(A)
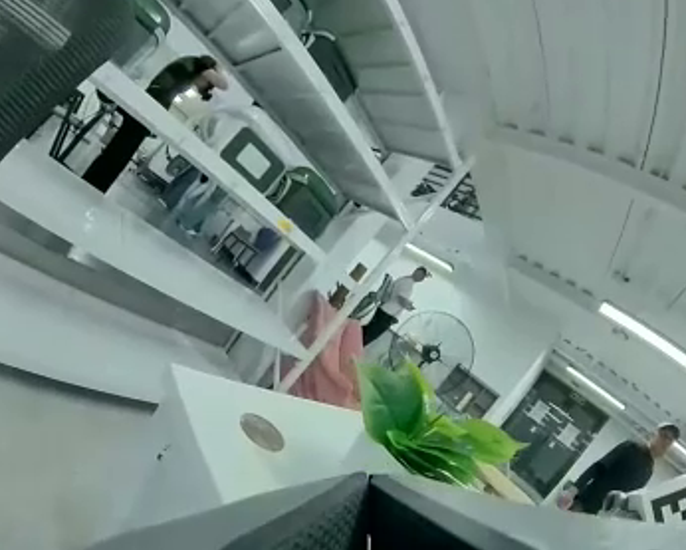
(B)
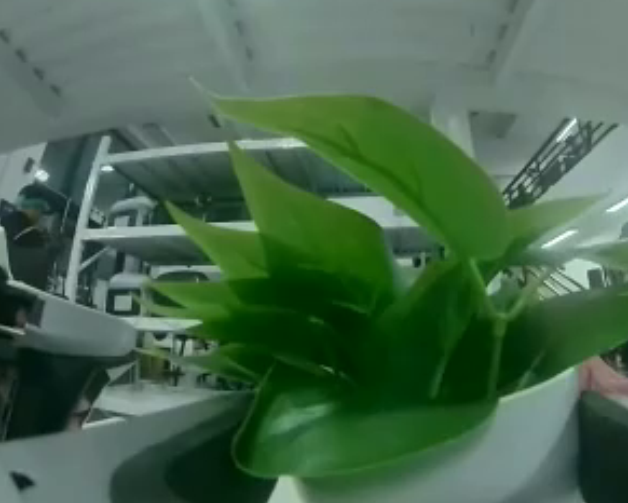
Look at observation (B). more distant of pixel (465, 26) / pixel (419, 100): Pixel (419, 100).
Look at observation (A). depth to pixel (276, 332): 1.40 metres.
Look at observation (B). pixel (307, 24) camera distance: 1.96 metres.
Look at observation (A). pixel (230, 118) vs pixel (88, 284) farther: Pixel (88, 284).
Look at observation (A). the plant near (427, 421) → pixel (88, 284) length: 1.71 metres.
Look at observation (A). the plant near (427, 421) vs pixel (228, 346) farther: Pixel (228, 346).
